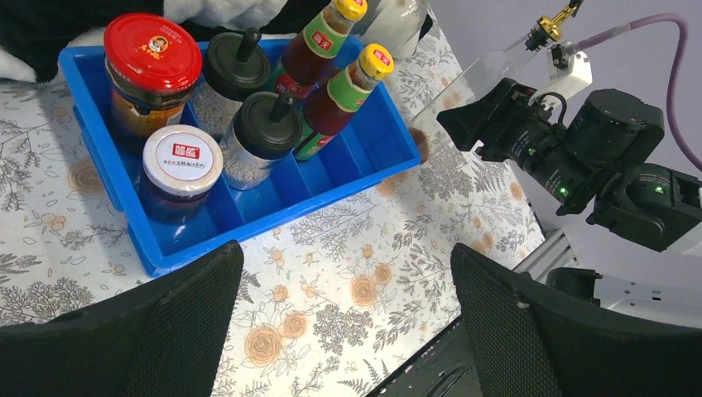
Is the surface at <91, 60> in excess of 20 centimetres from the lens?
Yes

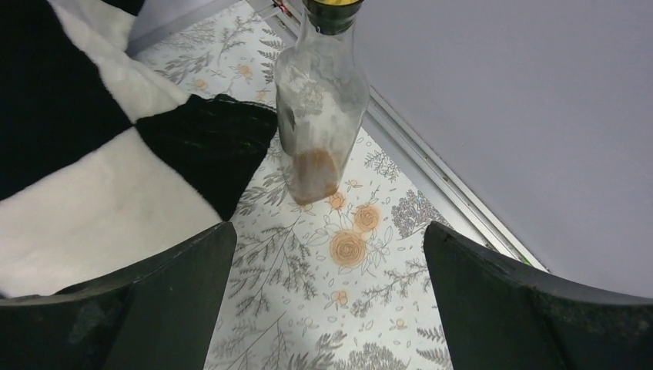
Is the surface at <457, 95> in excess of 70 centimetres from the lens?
No

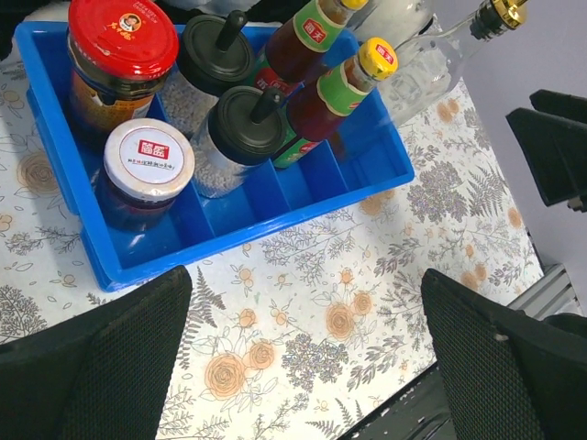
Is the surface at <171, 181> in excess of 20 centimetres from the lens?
Yes

